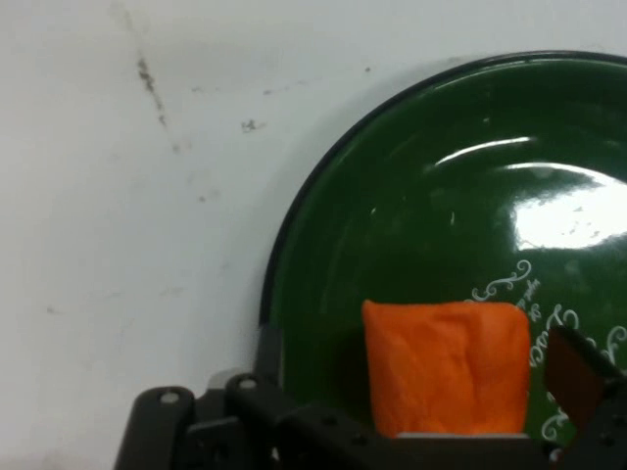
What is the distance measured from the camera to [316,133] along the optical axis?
0.283 meters

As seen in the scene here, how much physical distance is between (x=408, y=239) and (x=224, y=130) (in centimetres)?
10.4

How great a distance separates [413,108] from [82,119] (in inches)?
6.49

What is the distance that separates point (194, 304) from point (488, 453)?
18.9 centimetres

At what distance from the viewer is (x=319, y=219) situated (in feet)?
0.845

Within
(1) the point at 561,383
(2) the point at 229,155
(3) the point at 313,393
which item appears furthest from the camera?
(2) the point at 229,155

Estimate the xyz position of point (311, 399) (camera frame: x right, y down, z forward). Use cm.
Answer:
(-0.1, 6.8, 24.3)

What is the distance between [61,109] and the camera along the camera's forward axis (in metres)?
0.303

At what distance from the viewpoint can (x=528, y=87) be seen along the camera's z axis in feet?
0.849

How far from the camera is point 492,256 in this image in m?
0.257

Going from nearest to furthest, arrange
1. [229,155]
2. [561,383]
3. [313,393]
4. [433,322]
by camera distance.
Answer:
[561,383] → [433,322] → [313,393] → [229,155]

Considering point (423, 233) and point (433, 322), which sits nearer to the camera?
point (433, 322)

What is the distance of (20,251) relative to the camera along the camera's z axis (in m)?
0.286

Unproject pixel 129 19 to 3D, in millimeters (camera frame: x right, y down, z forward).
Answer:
(-96, -112, 311)

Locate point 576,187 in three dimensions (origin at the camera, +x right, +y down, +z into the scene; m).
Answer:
(0.114, -0.020, 0.260)

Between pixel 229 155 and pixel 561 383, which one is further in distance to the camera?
pixel 229 155

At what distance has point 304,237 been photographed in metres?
0.254

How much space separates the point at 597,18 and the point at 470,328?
0.177 metres

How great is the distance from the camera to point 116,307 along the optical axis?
0.273 meters

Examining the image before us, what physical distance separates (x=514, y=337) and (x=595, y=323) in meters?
0.070

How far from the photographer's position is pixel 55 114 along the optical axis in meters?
0.302

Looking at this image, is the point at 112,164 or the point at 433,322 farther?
the point at 112,164

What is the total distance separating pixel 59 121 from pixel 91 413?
0.144m
